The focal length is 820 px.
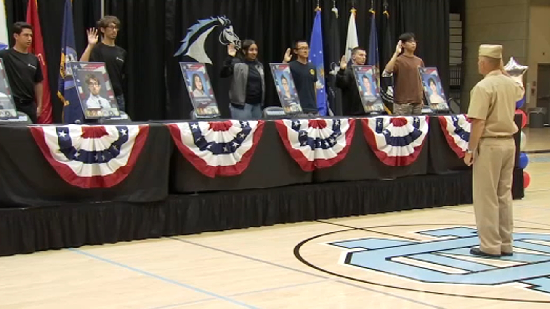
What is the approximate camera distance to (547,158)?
47.2 feet

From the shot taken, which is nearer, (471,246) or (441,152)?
(471,246)

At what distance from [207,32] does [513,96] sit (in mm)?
6880

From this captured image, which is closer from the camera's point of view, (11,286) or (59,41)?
(11,286)

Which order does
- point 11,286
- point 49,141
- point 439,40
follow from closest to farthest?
point 11,286, point 49,141, point 439,40

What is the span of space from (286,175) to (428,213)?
5.44 feet

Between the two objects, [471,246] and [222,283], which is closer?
[222,283]

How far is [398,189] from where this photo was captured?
8.52 meters

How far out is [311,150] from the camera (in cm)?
775

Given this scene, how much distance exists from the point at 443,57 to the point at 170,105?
251 inches

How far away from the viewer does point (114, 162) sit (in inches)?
259

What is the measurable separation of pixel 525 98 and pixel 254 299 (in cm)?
1795

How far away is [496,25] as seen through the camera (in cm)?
2090

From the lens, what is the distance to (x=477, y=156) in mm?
5997

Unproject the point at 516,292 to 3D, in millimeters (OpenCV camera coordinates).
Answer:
(1479, 845, 5045)

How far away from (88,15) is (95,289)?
638cm

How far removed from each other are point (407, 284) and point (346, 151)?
2.87 m

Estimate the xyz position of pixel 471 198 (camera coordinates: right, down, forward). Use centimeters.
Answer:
(219, 49, 915)

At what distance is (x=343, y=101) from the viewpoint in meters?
11.7

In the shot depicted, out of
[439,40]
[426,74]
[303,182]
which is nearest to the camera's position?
[303,182]

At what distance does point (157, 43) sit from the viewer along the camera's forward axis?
1166cm

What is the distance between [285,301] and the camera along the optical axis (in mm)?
4792

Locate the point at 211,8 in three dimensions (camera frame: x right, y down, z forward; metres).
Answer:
(-0.95, -2.18, 12.22)
